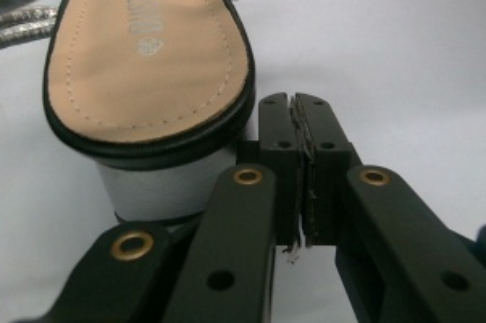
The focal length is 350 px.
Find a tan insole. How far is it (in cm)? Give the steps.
Location: (147, 70)
Opposite edges: (48, 84), (232, 17)
Size in pixels = sqrt((232 - 48)**2 + (84 - 17)**2) = 196 px
Actual size ~ 5.0 cm
Distance from the camera = focal length * actual size / size in pixels = 350 * 5.0 / 196 = 8.9 cm
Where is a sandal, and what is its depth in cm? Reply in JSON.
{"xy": [147, 94], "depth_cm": 8.2}
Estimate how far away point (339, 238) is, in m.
0.080
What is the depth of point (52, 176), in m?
0.125
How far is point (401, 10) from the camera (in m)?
0.180
